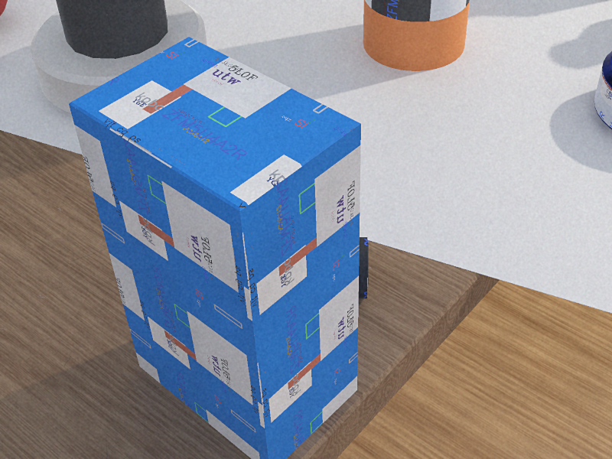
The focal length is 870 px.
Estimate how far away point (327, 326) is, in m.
0.367
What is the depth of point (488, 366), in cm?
128.7
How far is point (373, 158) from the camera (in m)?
0.554
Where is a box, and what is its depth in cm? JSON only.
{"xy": [231, 239], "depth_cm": 29.5}
